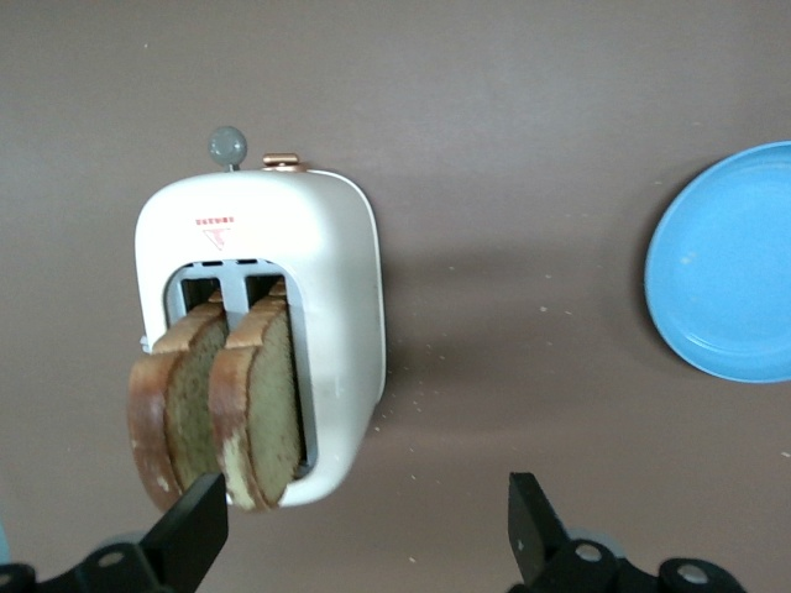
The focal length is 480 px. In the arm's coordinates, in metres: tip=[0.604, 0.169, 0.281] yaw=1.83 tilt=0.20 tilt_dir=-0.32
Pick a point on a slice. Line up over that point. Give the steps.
Slice: pixel (253, 408)
Spot straight below the gripper: (423, 289)
Offset right in the image ≈ -0.071 m
Offset up in the image ≈ -0.009 m
Image right, in the arm's axes = (cos(yaw), sin(yaw)) = (cos(1.83), sin(1.83)) = (-0.256, 0.967)
Image up, in the arm's axes = (-sin(yaw), cos(yaw)) = (-0.967, -0.256)
Move = offset right × image right + offset up × image up = -0.071 × (-0.256, 0.967) + (-0.009) × (-0.967, -0.256) = (0.027, -0.066) m
Goal = tip + move = (0.604, 0.169) + (0.027, -0.066) = (0.631, 0.103) m
Distance to move = √(0.027² + (-0.066)²) = 0.071 m
Lined up before the move (within 0.02 m)? 0.071 ≥ 0.02, so no
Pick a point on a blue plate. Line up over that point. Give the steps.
Blue plate: pixel (718, 268)
Spot straight below the gripper: (423, 289)
Offset right in the image ≈ 0.252 m
Offset up in the image ≈ 0.022 m
Image right, in the arm's axes = (cos(yaw), sin(yaw)) = (cos(1.83), sin(1.83)) = (-0.256, 0.967)
Image up, in the arm's axes = (-sin(yaw), cos(yaw)) = (-0.967, -0.256)
Move = offset right × image right + offset up × image up = 0.252 × (-0.256, 0.967) + 0.022 × (-0.967, -0.256) = (-0.086, 0.238) m
Goal = tip + move = (0.604, 0.169) + (-0.086, 0.238) = (0.518, 0.407) m
Distance to move = √((-0.086)² + 0.238²) = 0.253 m
Lined up before the move (within 0.02 m)? 0.253 ≥ 0.02, so no
